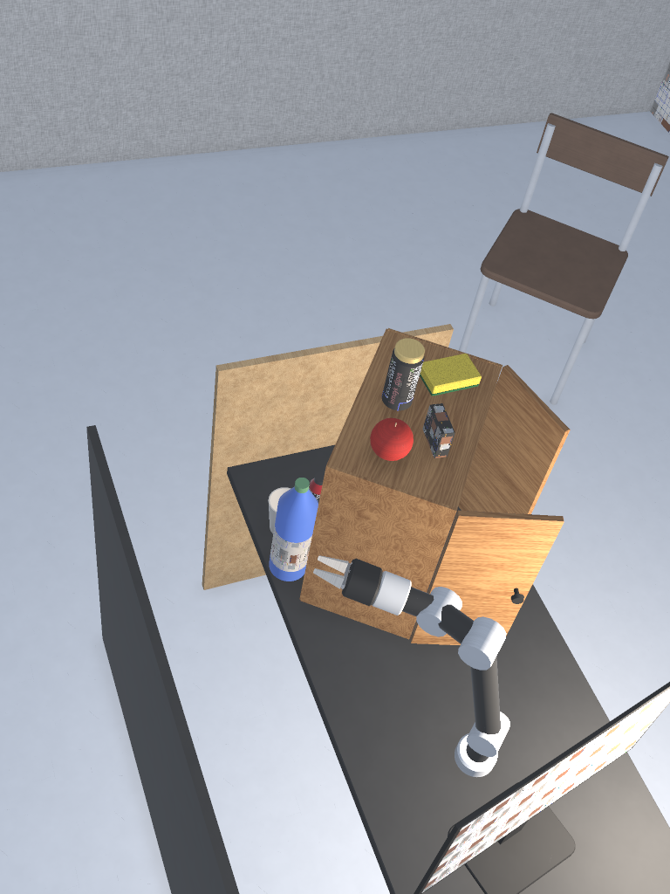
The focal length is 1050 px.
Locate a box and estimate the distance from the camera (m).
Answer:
[438,430], 2.011 m

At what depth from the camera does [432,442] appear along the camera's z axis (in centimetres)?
205.1

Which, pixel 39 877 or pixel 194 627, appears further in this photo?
pixel 194 627

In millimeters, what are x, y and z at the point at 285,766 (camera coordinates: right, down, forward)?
(-133, 865, 2840)

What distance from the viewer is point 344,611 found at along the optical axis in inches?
92.34

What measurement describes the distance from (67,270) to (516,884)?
9.259 ft

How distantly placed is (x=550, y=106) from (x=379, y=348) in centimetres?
327.3

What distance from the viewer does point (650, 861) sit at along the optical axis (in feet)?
6.864

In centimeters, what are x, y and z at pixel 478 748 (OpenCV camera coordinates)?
(28.4, 59.7, 207.8)

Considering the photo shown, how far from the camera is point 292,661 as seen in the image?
3.046m

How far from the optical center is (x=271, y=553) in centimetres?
236.8

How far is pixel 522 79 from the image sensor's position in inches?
190.72

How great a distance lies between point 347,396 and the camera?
2687 millimetres

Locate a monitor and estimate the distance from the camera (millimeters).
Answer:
[527, 800], 1788 millimeters

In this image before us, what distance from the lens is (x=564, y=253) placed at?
3.691 meters

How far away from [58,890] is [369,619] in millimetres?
1051

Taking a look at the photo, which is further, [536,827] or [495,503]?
[495,503]

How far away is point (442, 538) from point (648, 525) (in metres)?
1.729
